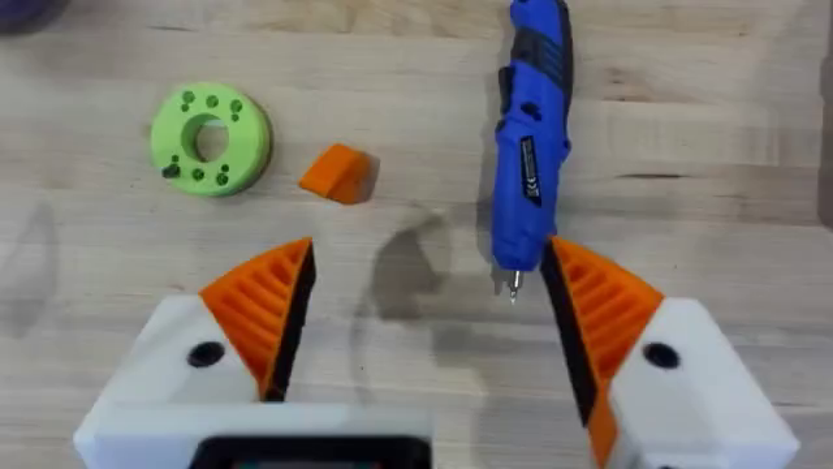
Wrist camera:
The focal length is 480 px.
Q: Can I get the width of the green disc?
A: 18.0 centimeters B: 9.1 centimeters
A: B
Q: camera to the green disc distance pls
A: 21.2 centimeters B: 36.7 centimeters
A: B
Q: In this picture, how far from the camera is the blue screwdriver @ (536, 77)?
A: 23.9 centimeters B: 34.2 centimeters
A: B
